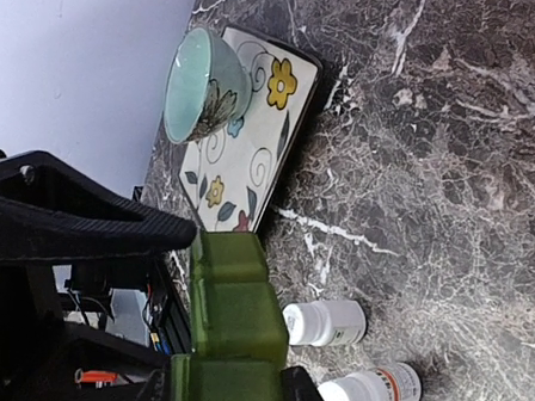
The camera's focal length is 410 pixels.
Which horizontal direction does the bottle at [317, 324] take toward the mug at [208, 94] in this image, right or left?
left
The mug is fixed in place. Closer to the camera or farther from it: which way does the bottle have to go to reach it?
farther
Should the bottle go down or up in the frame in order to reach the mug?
up
